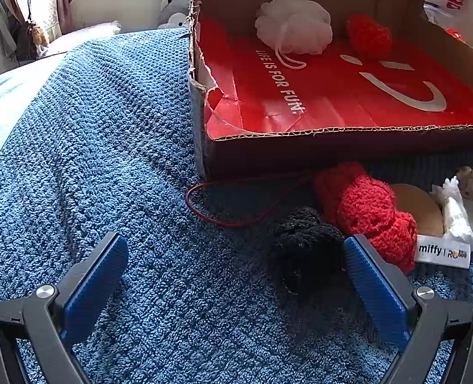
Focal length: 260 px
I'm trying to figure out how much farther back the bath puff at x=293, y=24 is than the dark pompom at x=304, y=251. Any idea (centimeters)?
14.3 cm.

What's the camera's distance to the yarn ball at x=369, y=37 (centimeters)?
27.1 cm.

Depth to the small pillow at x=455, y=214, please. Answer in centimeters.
11.7 cm.

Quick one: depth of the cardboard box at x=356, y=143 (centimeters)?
14.1 cm.

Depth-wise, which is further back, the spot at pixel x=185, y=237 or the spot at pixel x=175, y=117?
The spot at pixel x=175, y=117.

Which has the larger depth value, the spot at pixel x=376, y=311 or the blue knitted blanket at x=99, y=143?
The blue knitted blanket at x=99, y=143.

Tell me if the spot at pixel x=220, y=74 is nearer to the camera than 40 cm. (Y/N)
Y.

